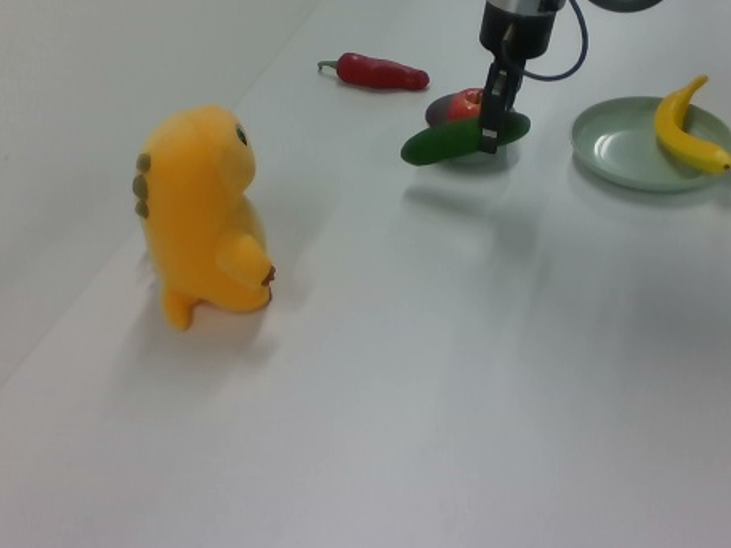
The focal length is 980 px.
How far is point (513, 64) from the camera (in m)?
1.040
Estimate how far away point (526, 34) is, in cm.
101.3
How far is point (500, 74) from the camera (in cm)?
104.2
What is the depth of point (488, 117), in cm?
106.9
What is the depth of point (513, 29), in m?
1.012
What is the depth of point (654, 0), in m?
0.877
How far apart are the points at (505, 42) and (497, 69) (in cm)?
3.3
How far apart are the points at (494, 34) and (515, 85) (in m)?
0.068
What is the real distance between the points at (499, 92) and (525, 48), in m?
0.052
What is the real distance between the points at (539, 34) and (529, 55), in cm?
2.4
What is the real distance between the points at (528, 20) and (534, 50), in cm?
3.6
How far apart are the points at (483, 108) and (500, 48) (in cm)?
6.5
